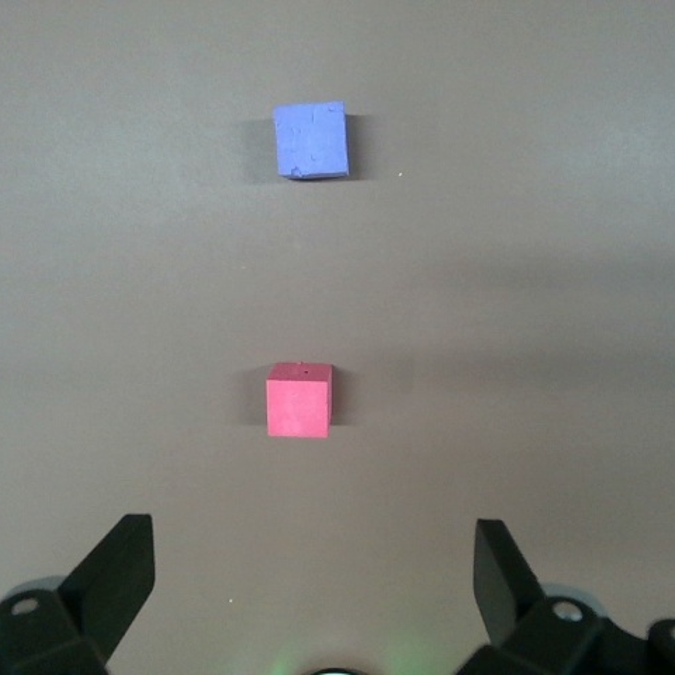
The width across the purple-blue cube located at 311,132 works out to 6.0 cm.
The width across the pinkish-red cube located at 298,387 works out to 6.2 cm.
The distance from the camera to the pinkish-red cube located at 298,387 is 53.2 cm.
